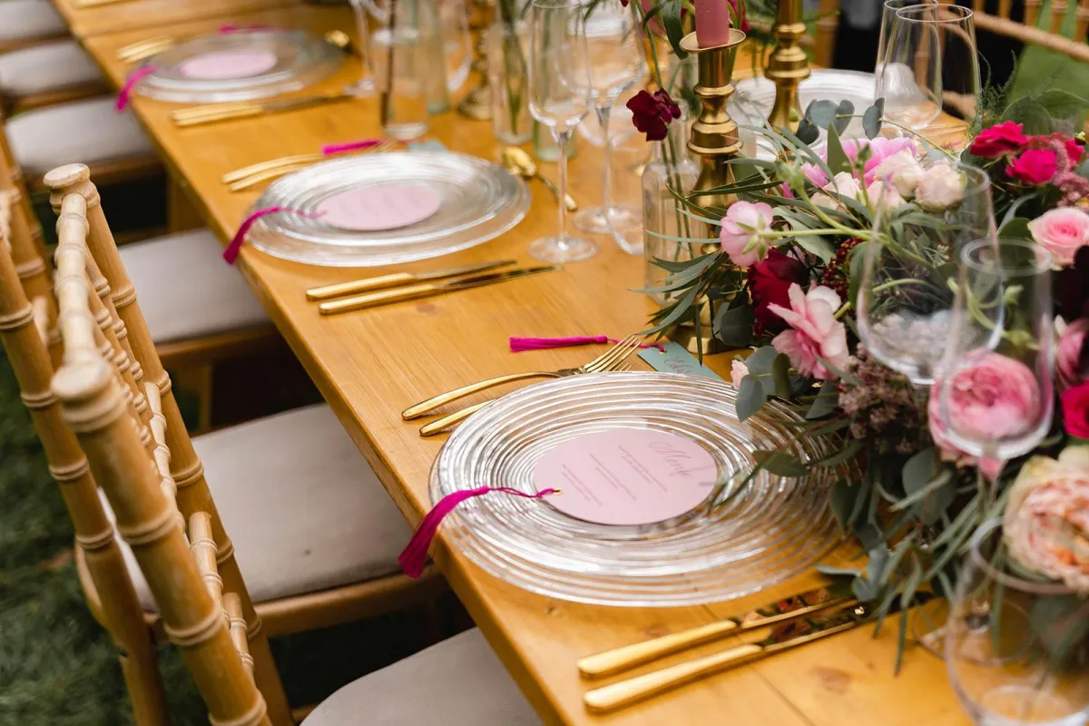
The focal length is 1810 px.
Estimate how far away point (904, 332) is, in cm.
123.3
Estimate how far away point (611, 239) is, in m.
1.853
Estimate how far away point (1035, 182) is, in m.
1.309
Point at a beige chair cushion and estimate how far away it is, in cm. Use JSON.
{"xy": [296, 505], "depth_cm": 182.8}
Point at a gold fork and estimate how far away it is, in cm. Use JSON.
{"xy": [562, 372], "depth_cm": 157.1}
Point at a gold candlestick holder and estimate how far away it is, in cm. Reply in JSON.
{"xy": [711, 161], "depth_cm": 159.6}
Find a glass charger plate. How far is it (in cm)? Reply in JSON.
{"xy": [647, 552], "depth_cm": 131.3}
